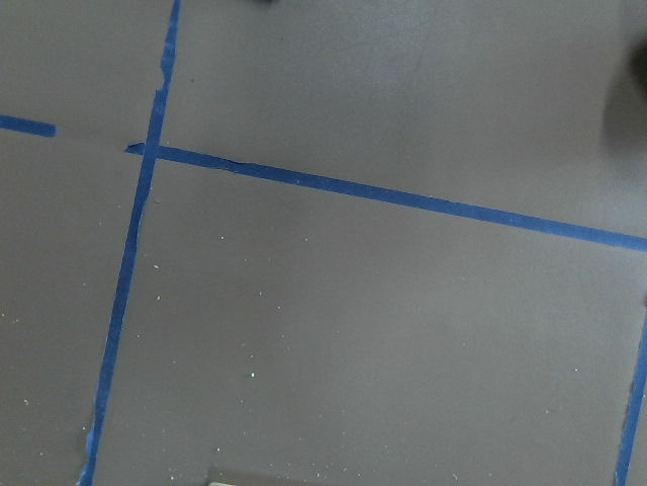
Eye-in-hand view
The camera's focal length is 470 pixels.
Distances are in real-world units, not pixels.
The Euclidean distance from point <485, 29> to point <621, 437> measures 33.1 cm.
The vector from point <108, 420> to point <509, 468> has a length of 30.7 cm.
The vector from point <493, 401> to point <258, 106> has a length of 28.6 cm.
Looking through the camera, point <485, 29> is about 35.5 cm away.
Point <509, 468> is at a depth of 35.8 cm.
